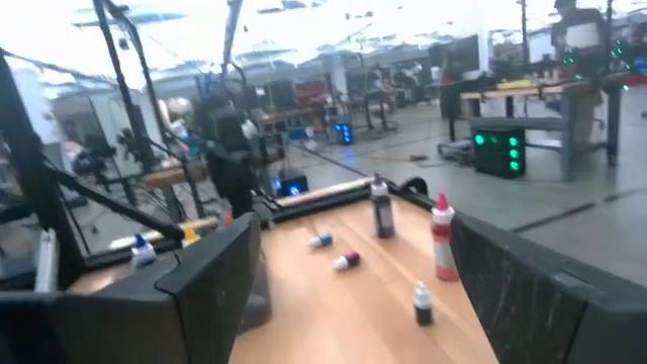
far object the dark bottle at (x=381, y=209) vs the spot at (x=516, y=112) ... spot at (x=516, y=112)
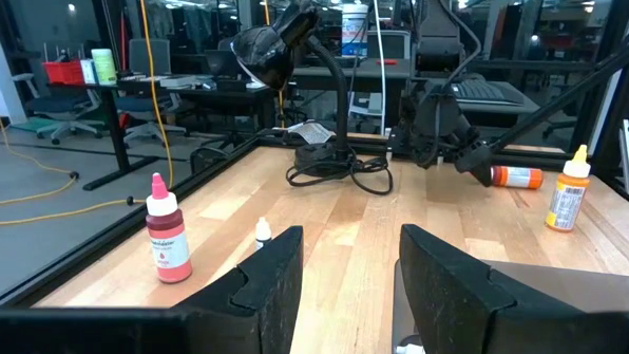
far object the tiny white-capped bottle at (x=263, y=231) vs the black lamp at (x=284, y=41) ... black lamp
